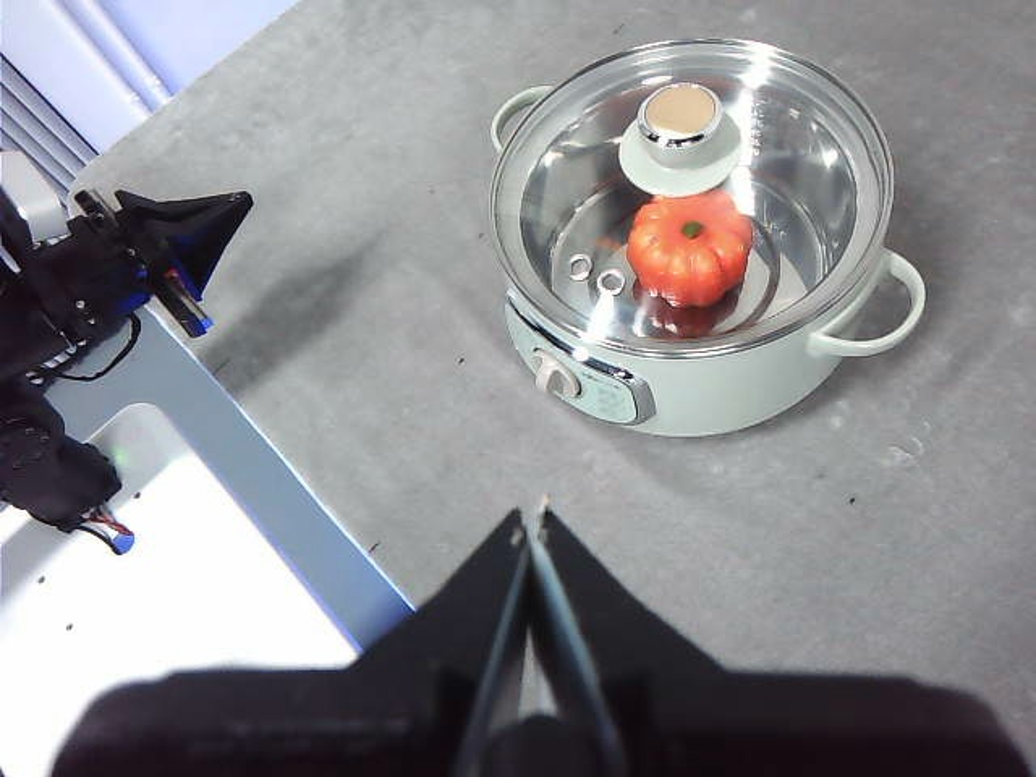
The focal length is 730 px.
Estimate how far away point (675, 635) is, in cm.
8.8
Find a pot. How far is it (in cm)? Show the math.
Location: (711, 397)
Endpoints: (507, 285), (892, 185)
Size in the image = √((892 − 507)² + (285 − 185)²) = 398 px
True size ≈ 22.8 cm
Depth = focal length × true size ÷ size in the image = 730 × 22.8 ÷ 398 = 41.8 cm
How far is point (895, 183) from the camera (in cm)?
57.7
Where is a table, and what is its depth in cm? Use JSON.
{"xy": [403, 243], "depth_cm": 64.4}
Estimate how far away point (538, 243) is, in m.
0.508
